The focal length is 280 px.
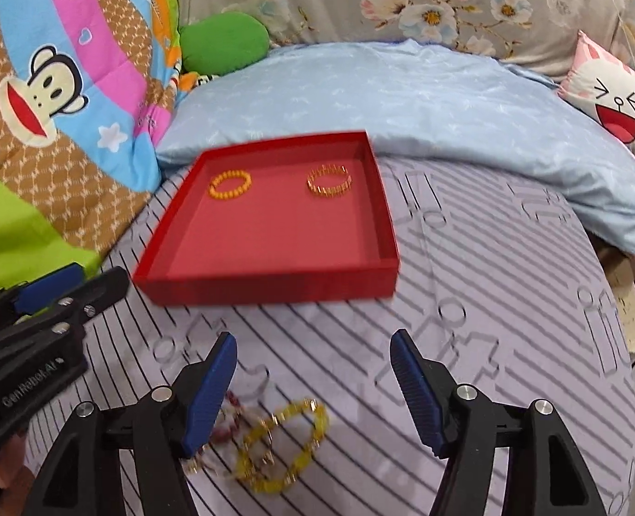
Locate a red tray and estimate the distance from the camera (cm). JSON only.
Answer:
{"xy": [266, 288], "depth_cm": 22.9}

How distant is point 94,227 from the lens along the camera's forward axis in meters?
0.339

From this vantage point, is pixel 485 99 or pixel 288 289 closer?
pixel 288 289

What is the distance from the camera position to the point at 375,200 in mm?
305

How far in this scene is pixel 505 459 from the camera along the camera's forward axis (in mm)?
137

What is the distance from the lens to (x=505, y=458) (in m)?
0.137

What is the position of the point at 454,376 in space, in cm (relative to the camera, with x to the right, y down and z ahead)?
(10.7, 9.1, 19.0)

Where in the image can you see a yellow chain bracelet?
(284,447)

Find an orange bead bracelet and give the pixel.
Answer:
(230, 185)

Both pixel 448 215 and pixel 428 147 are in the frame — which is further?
pixel 428 147

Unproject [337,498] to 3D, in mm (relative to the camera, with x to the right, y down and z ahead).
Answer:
(14, 164, 144)

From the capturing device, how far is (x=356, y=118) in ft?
1.366

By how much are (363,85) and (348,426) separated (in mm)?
615

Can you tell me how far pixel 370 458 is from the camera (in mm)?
161

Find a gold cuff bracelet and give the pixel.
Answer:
[329,180]

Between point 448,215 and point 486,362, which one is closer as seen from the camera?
point 486,362

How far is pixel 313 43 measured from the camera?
34.73 inches

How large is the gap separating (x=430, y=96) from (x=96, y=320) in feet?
2.208

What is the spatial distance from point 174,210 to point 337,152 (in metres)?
0.231

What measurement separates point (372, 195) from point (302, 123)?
193 millimetres

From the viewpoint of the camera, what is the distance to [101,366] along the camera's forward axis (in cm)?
22.1
